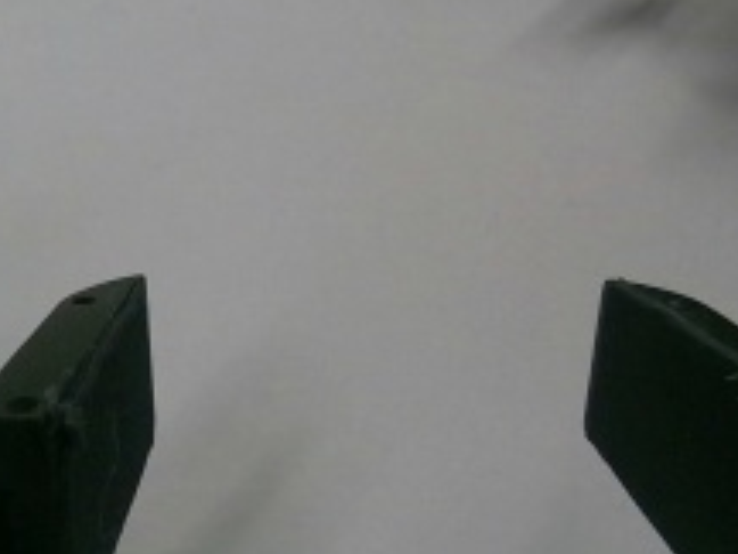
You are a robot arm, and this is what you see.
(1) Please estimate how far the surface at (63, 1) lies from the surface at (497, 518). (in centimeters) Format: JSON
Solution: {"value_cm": 20.8}
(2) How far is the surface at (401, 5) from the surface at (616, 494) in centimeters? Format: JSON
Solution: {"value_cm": 20.8}
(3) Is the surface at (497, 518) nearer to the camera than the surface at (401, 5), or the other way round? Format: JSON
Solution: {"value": "surface at (497, 518)"}
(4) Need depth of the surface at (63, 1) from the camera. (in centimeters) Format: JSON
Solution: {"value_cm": 24.1}
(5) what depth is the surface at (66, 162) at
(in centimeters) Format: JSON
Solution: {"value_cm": 19.8}
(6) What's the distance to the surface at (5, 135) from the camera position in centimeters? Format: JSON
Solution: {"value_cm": 19.7}
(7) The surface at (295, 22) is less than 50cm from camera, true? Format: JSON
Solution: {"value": true}
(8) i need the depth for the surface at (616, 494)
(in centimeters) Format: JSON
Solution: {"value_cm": 18.9}
